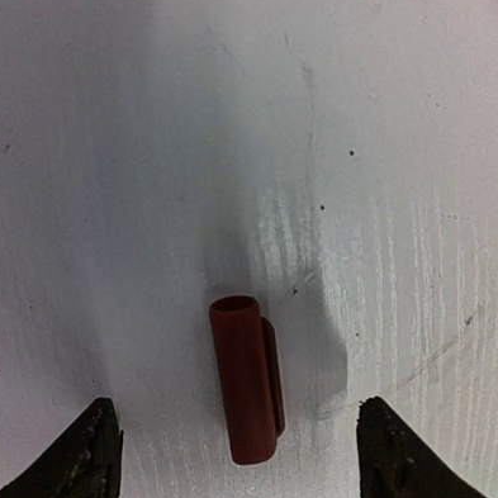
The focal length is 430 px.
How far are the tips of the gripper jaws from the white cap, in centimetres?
No white cap in this image
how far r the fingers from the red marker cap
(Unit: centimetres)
1.1
